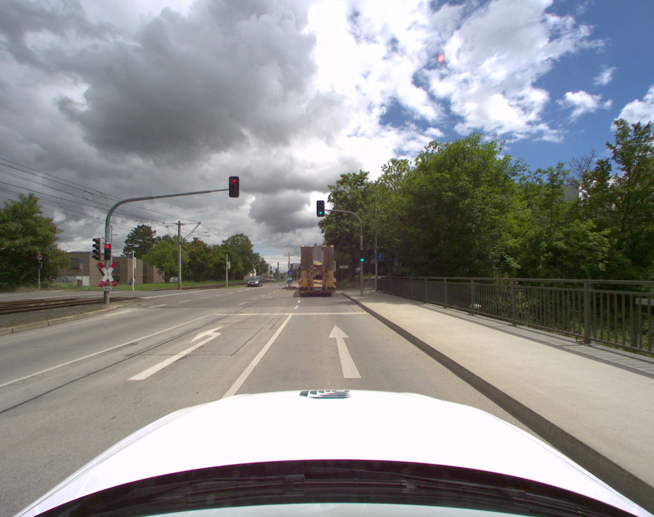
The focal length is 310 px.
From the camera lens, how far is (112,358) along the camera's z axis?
5.73 meters

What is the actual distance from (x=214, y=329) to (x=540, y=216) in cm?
2512

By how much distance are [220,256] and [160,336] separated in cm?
6056

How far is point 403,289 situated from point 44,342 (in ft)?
50.6

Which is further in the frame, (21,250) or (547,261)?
(21,250)

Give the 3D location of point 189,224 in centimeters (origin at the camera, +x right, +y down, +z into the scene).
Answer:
(-1529, -364, 3380)

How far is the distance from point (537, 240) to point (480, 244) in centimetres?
337

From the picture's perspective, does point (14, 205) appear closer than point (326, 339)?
No

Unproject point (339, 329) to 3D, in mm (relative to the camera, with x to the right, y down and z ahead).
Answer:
(343, 1968, 8454)

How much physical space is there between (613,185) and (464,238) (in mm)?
11560

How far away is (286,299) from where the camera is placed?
18.9 meters

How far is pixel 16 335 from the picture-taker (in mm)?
8075

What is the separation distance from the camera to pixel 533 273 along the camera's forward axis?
17.4 metres

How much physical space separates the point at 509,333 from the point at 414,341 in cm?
213

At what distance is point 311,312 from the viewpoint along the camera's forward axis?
41.8 feet

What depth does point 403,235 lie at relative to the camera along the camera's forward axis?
19.0m

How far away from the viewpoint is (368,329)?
335 inches

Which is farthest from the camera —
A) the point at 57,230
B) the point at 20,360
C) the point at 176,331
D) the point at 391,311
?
the point at 57,230

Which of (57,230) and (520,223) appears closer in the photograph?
(520,223)

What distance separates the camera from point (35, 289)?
29.3 m

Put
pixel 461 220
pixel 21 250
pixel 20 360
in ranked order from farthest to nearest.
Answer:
pixel 21 250
pixel 461 220
pixel 20 360

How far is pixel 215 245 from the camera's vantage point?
216 feet

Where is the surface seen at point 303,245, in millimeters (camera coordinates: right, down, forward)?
(-1592, -827, 20460)
